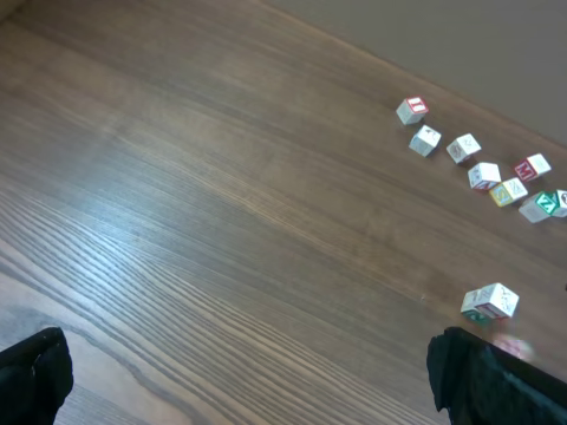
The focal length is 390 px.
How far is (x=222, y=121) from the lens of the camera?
1.868ft

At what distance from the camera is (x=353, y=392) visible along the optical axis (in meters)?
0.451

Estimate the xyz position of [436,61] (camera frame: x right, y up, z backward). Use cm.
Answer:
(25.7, 25.4, -66.3)

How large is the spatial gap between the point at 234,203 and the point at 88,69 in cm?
31.2

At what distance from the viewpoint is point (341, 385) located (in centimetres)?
45.1

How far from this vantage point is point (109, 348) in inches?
16.32

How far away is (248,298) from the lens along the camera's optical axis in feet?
1.541

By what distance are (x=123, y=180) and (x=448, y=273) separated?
1.508 ft

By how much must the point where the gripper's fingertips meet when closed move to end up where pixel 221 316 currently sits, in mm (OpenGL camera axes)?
(-67, -91, -359)

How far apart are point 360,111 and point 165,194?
0.340m

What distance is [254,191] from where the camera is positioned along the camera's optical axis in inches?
20.90

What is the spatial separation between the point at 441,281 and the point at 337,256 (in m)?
0.147

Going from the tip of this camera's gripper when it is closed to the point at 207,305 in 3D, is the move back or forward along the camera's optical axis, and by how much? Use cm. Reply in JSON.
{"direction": "forward", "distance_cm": 36.0}

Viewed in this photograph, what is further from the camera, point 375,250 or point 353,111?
point 353,111

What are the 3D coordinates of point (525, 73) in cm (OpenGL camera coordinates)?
(37.5, 21.6, -62.0)

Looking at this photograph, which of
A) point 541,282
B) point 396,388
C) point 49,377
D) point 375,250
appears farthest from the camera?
point 541,282

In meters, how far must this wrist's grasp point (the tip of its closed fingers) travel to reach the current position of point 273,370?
0.378

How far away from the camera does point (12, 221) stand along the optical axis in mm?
447

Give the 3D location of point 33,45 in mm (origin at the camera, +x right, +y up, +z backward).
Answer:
(-384, 258, -559)

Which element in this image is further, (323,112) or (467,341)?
(323,112)

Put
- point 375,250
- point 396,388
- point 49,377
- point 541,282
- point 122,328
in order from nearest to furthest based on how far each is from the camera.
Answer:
point 49,377 → point 122,328 → point 396,388 → point 375,250 → point 541,282

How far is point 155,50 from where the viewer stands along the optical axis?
0.599m

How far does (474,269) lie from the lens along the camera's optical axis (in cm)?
55.3

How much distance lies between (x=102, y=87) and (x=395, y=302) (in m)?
0.515

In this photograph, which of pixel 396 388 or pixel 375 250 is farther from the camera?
pixel 375 250

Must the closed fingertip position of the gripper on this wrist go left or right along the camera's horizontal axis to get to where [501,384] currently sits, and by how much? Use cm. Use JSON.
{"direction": "right", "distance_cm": 5.0}

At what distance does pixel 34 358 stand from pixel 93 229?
1.403 ft
